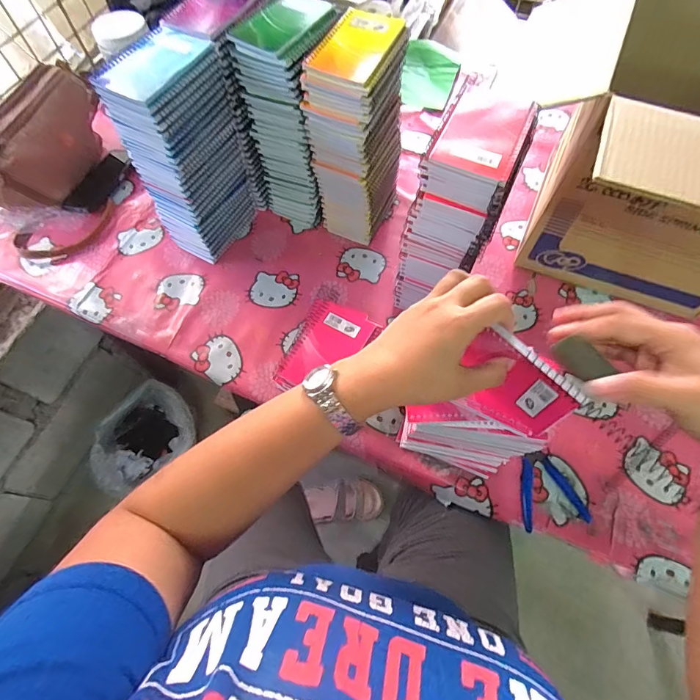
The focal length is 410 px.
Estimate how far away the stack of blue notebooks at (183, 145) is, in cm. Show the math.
Opposite edges: (142, 39), (240, 239)
True size ≈ 33.8 cm
Size in the image = √((240 - 142)² + (239 - 39)²) = 223 px
Distance = focal length × true size / size in the image = 410 × 33.8 / 223 = 62.1 cm
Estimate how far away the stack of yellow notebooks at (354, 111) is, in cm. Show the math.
Opposite edges: (357, 9), (342, 237)
True size ≈ 35.2 cm
Size in the image = √((357 - 342)² + (237 - 9)²) = 228 px
Distance = focal length × true size / size in the image = 410 × 35.2 / 228 = 63.3 cm
